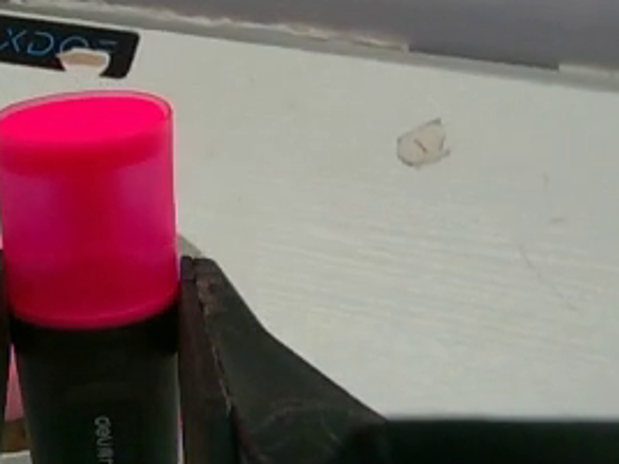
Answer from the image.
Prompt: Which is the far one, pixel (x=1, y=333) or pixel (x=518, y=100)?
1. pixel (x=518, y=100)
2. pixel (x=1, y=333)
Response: 1

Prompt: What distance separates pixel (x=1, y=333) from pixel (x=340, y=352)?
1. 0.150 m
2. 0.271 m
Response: 2

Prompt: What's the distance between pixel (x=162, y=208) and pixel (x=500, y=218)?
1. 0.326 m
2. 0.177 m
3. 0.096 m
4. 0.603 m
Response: 1

